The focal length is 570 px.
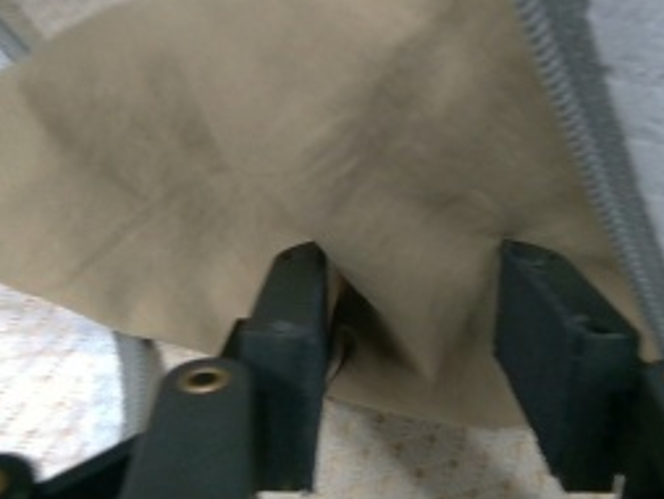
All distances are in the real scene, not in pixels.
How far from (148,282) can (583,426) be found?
7.5 centimetres

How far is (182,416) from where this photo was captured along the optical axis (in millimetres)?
59

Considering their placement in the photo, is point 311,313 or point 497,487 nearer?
point 311,313

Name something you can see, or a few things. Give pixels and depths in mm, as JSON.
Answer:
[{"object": "tan cloth", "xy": [271, 135], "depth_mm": 88}]

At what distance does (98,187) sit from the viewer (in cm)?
10.3

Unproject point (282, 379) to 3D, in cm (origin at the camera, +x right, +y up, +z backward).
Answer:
(-0.6, -1.6, -6.9)

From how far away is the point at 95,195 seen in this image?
0.103 metres

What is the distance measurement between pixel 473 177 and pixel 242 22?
1.69 inches

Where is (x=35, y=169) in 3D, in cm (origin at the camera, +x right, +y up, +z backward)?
(-5.2, 1.4, -10.4)

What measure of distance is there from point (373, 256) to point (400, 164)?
0.58 inches

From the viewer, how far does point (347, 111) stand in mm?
84

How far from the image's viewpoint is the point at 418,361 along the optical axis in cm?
9.4

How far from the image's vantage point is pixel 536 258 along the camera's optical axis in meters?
0.085

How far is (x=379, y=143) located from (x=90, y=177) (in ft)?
0.171

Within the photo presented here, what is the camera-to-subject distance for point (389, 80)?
0.083m

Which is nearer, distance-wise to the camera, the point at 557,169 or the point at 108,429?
the point at 557,169

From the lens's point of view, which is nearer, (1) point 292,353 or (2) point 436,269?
(1) point 292,353

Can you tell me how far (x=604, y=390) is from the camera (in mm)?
66
